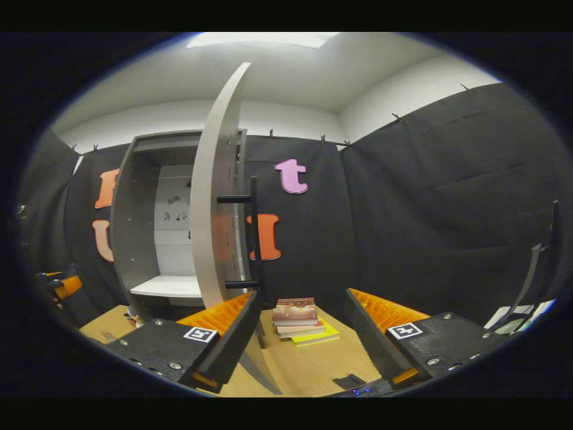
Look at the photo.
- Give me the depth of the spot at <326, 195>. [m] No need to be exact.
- Approx. 1.15 m
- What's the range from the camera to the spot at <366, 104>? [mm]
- Approx. 1812 mm
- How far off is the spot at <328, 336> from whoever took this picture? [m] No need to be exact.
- Approx. 0.50 m
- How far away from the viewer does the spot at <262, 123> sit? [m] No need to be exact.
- Approx. 1.94 m
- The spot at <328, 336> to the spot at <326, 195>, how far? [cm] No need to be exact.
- Approx. 89 cm
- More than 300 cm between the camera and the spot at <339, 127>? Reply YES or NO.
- NO
